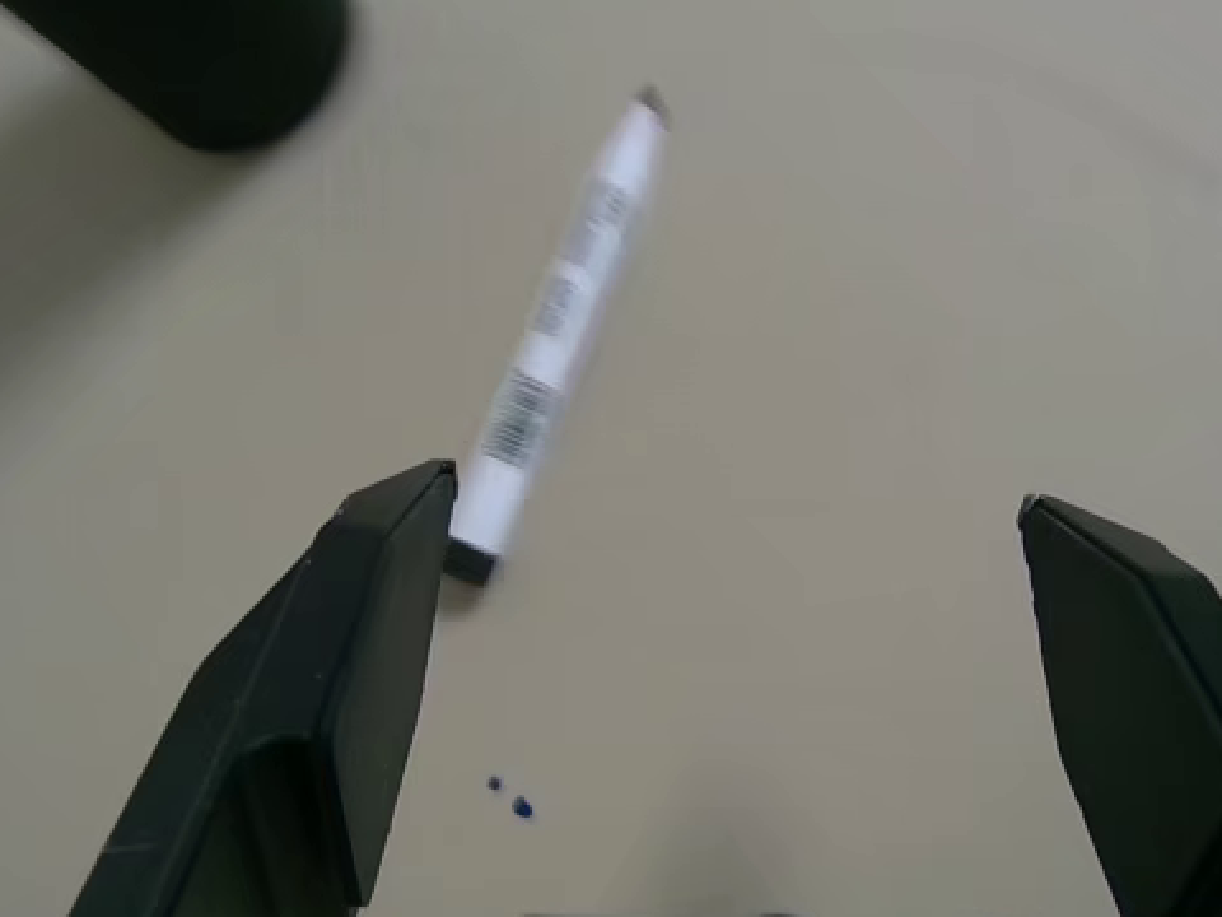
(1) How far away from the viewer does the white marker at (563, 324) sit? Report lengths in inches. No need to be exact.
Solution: 9 in
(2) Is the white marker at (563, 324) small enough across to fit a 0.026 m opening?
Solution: yep
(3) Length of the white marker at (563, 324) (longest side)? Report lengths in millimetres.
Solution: 122 mm
